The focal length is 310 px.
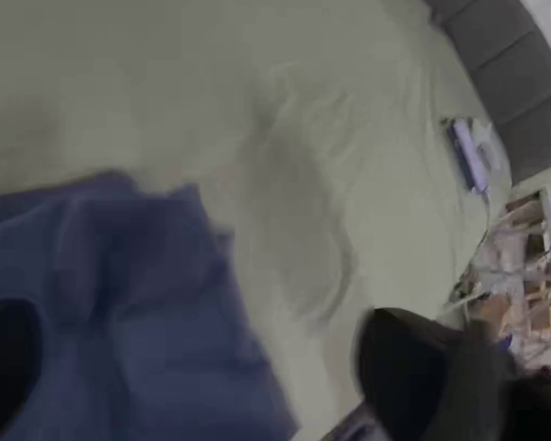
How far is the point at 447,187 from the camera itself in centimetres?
47.6

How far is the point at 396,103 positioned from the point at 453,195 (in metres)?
0.193

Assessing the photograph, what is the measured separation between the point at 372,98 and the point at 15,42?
0.383 meters

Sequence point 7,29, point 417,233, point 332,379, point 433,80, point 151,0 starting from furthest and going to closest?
point 433,80, point 417,233, point 332,379, point 151,0, point 7,29

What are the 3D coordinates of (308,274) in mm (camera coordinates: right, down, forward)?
(26, 42, 245)

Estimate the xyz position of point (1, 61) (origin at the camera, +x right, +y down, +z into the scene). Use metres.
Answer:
(-0.161, -0.092, 0.116)

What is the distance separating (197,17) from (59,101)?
0.483ft

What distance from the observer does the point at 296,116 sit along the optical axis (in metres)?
0.265

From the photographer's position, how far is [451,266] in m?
0.438

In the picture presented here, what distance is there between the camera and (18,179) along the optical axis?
0.398 feet

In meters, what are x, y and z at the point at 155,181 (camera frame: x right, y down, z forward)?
(-0.071, -0.022, 0.173)

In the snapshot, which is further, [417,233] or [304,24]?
[417,233]

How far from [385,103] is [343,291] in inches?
10.33

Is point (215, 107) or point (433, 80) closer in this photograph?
point (215, 107)

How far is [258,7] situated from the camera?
0.274 meters

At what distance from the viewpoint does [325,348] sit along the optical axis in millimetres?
249

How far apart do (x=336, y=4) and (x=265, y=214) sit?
376 mm

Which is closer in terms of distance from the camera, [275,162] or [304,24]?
[275,162]

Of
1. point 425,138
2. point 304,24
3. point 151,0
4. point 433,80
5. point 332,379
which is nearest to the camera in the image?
point 151,0

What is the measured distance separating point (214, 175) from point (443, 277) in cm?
37.4

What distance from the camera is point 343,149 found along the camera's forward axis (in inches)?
11.92

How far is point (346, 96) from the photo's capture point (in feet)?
1.079

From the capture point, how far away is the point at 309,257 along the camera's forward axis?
0.248 m
